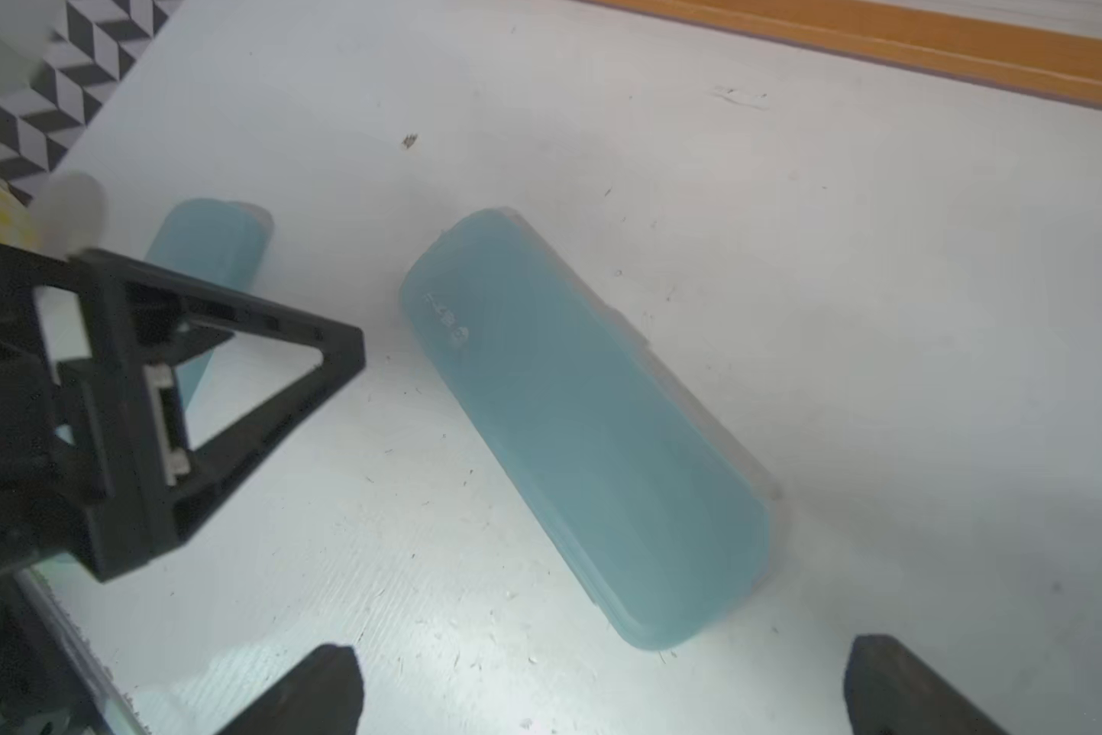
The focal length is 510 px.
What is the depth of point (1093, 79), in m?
0.197
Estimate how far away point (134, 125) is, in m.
0.407
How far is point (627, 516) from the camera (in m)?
0.218
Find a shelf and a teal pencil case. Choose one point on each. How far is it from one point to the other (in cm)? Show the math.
Shelf: at (910, 42), depth ≈ 22.1 cm
Teal pencil case: at (583, 426), depth ≈ 23.4 cm
Offset across the image ≈ 21.0 cm
Depth offset = 23.4 − 22.1 = 1.3 cm
Total distance = √(offset across the image² + depth offset²) = √(21.0² + 1.3²) = 21.0 cm
